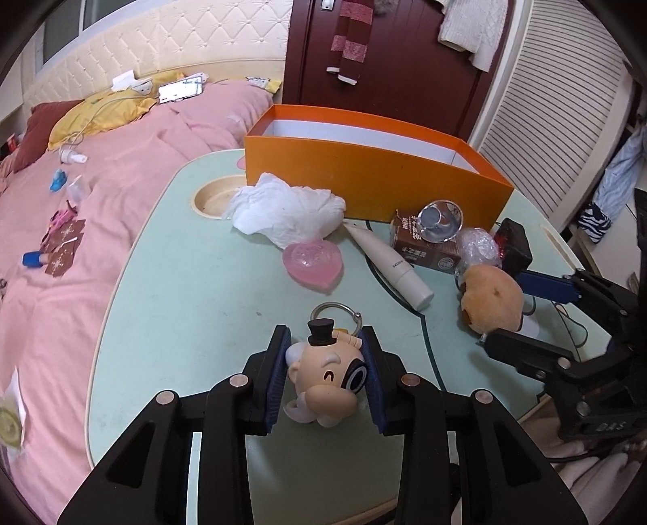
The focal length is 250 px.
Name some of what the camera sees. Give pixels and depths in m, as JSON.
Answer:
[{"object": "white tube", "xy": [394, 263], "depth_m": 0.156}, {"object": "brown carton", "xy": [427, 246], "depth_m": 0.167}]

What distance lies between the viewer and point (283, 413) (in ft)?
0.348

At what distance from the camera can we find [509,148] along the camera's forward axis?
2.093 feet

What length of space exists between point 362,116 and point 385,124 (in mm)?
29

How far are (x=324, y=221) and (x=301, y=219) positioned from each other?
0.015 metres

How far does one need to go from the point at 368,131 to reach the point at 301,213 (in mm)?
178

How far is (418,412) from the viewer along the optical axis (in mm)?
61

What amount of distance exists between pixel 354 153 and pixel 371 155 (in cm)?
1.3

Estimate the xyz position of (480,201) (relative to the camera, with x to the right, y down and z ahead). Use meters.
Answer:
(0.145, -0.063, 0.187)

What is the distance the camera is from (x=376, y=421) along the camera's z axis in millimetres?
73

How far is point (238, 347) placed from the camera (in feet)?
0.412

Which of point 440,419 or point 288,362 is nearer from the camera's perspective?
point 440,419

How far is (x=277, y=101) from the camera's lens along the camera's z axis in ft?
2.562

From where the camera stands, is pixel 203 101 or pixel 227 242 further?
pixel 203 101

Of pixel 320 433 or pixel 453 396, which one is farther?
pixel 320 433

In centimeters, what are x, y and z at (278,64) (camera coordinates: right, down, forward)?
(-15.7, -74.6, 65.9)

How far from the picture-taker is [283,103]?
78.9 cm

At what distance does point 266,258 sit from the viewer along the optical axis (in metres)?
0.169
